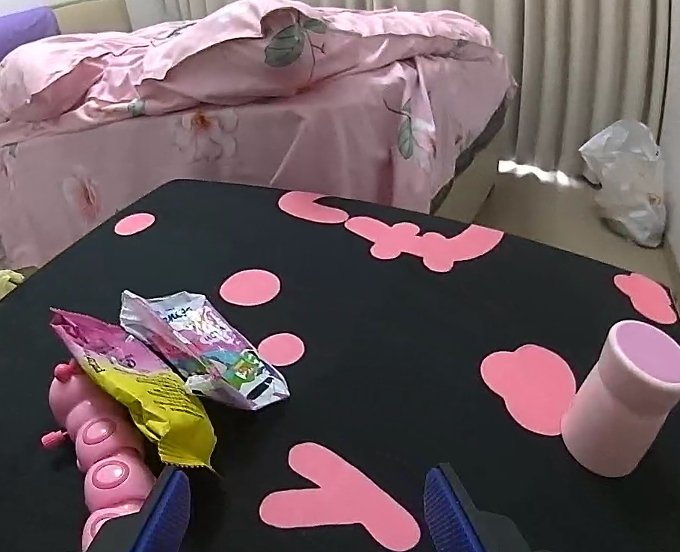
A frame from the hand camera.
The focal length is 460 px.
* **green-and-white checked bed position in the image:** no green-and-white checked bed in view
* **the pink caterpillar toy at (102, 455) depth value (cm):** 16.7
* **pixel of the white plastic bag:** (628, 182)
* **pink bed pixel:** (232, 104)
